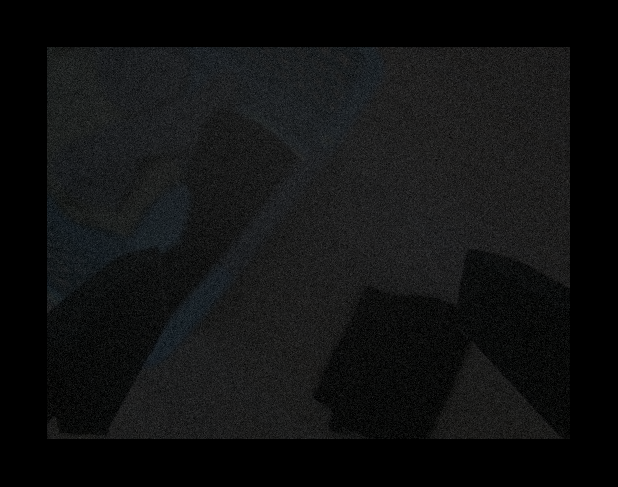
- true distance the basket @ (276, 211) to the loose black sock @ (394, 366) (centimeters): 14.0
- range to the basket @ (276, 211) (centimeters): 17.8
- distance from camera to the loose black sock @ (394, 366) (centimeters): 24.4
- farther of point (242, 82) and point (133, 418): point (242, 82)
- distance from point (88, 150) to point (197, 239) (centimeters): 12.4
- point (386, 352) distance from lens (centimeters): 24.6
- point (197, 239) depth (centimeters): 20.6
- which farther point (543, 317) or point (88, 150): point (88, 150)
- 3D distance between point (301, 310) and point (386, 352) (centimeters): 6.3
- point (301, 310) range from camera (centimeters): 24.9
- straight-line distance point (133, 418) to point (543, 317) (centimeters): 25.2
